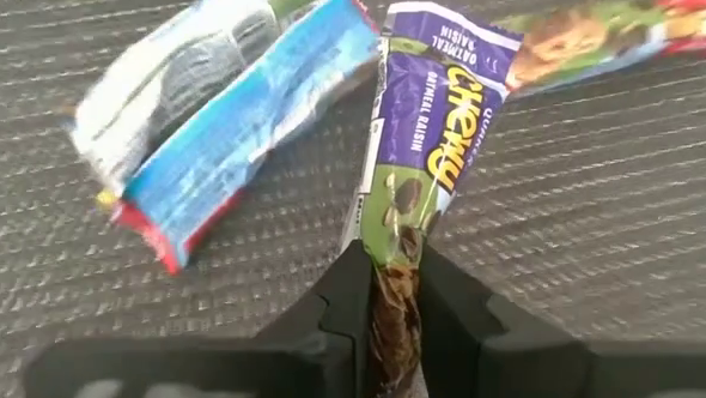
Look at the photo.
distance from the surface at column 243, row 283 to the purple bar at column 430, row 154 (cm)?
8.6 centimeters
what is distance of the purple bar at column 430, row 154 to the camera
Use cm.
10.2 centimeters
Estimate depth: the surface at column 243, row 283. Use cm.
14.5 centimeters
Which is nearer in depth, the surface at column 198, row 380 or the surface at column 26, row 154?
the surface at column 198, row 380
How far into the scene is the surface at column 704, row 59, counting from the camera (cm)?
17.4 centimeters
